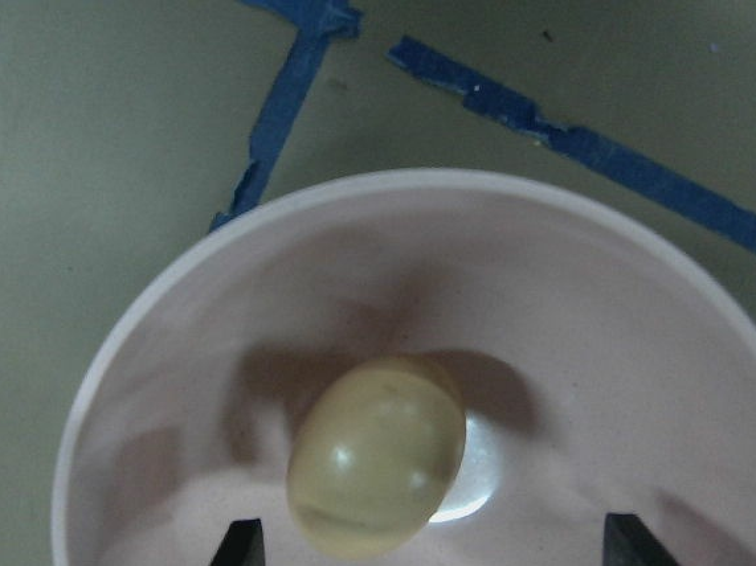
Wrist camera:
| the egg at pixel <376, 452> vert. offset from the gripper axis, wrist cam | 2.6 centimeters up |
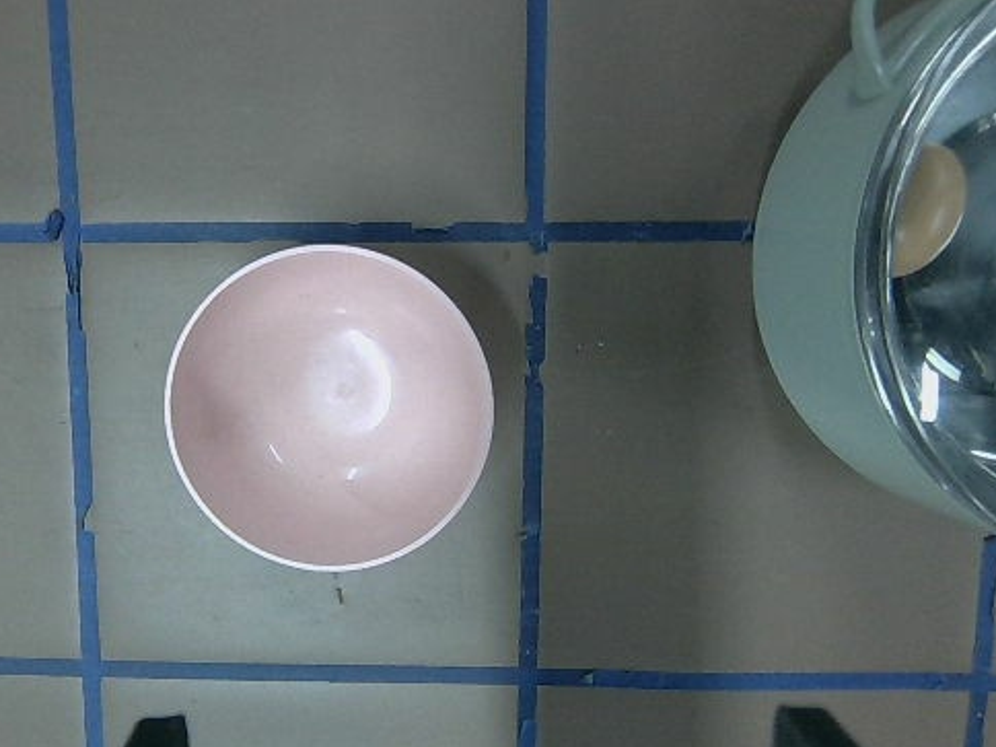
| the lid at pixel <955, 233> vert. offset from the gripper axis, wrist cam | 10.2 centimeters up |
